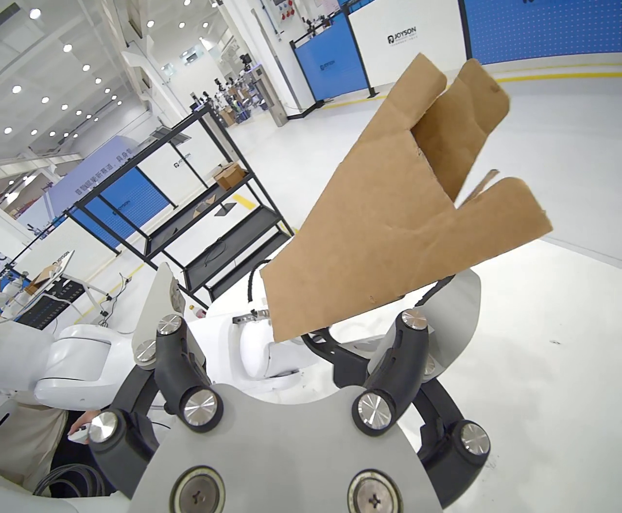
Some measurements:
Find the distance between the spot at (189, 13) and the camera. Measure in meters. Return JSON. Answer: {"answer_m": 4.04}
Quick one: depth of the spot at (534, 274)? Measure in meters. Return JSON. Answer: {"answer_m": 0.32}
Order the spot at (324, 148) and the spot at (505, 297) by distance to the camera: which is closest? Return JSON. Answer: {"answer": "spot at (505, 297)"}
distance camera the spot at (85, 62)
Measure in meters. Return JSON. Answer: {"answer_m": 3.66}
